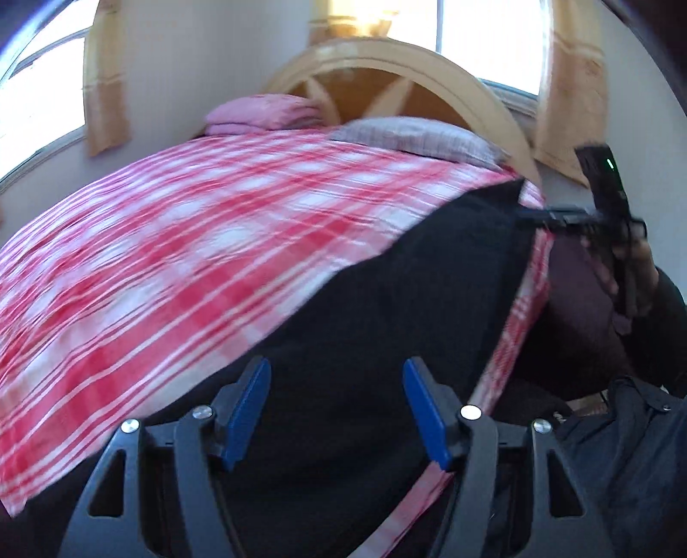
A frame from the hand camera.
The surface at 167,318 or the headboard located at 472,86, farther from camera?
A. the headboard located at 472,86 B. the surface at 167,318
A. the headboard located at 472,86

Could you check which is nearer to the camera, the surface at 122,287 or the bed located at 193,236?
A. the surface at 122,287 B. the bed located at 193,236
A. the surface at 122,287

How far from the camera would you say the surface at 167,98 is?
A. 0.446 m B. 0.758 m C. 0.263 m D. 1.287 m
D. 1.287 m

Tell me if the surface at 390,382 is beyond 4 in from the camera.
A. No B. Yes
B. Yes

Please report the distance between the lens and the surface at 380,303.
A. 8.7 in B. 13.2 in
A. 8.7 in

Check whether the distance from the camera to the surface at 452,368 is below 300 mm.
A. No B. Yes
B. Yes

